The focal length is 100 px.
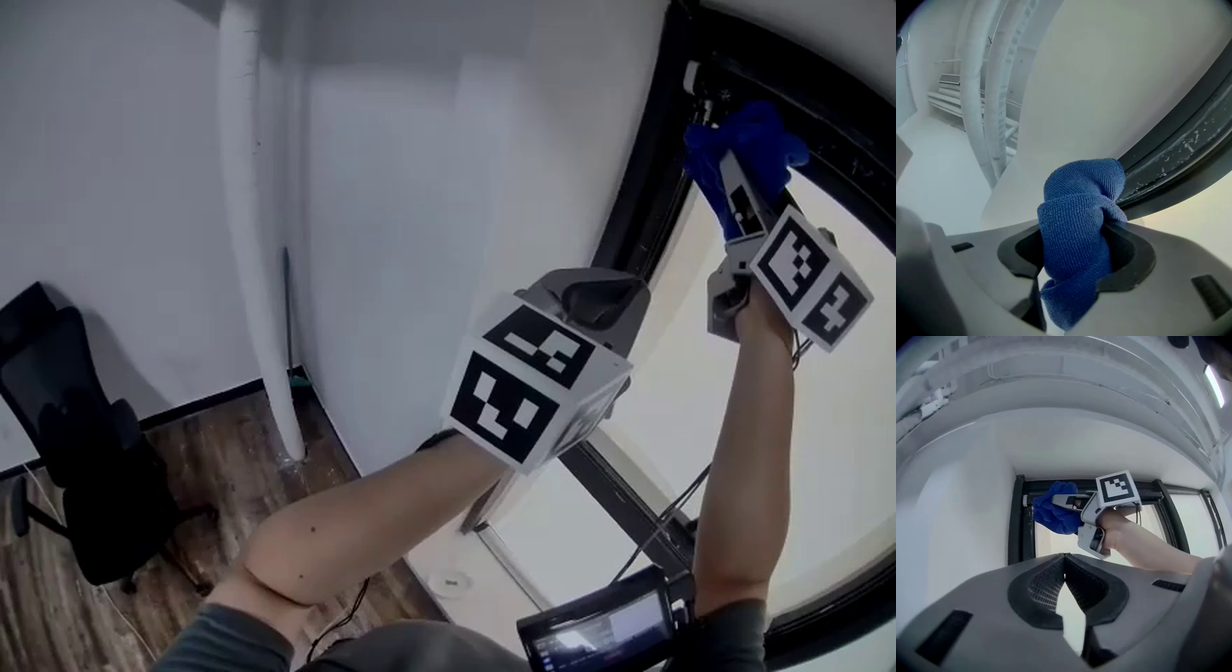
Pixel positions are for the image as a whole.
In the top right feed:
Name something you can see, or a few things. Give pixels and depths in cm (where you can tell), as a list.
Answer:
- white wall (1114, 78)
- bunched blue cloth (1078, 220): 6.4 cm
- pale pane (1223, 226)

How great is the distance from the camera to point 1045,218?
0.069 m

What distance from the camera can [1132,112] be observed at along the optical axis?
0.540 ft

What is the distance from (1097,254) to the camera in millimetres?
58

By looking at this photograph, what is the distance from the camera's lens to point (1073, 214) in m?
0.065

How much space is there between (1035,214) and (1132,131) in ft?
1.077

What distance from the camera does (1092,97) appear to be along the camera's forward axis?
0.164 meters

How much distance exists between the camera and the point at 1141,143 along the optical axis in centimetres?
19.7

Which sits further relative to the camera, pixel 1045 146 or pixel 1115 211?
pixel 1045 146

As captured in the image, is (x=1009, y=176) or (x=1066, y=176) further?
(x=1009, y=176)

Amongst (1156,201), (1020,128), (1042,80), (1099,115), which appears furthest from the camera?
(1020,128)

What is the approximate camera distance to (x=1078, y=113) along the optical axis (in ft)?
0.649

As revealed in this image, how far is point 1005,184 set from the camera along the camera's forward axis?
266mm

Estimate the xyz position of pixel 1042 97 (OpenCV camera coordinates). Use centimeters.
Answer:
(-4.9, -14.6, 18.1)

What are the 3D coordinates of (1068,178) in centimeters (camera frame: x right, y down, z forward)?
(0.4, 0.9, 8.7)

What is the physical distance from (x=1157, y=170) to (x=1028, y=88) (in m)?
0.278

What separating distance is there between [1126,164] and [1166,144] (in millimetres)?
117

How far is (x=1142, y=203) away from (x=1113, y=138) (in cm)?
16.5
